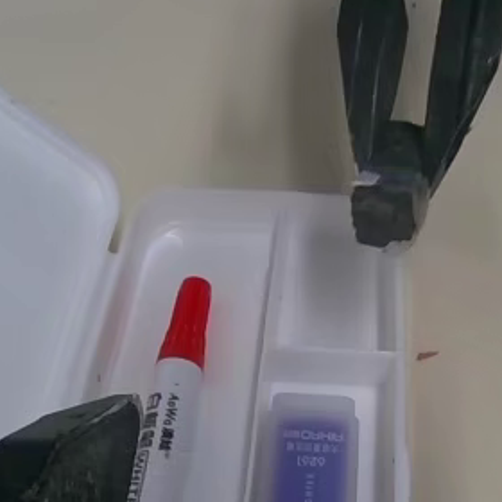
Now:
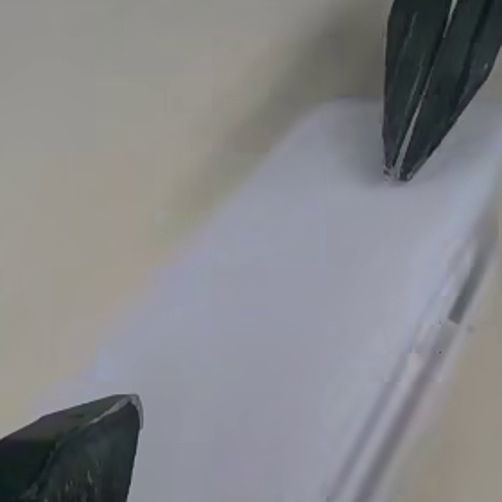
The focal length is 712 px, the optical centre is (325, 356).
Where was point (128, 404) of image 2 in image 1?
on the gripper
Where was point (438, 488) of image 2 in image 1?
out of view
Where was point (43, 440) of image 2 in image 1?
on the gripper
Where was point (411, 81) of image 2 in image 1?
moved
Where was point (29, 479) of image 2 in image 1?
on the gripper
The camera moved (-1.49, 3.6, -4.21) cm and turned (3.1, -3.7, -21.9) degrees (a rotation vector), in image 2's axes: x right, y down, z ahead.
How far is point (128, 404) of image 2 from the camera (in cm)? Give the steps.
Match in image 1: it moves with the camera, so can't triangulate
Estimated depth ~ 10.1 cm
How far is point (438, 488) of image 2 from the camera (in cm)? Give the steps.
Match in image 1: out of view, so can't triangulate
Estimated depth ~ 21.7 cm
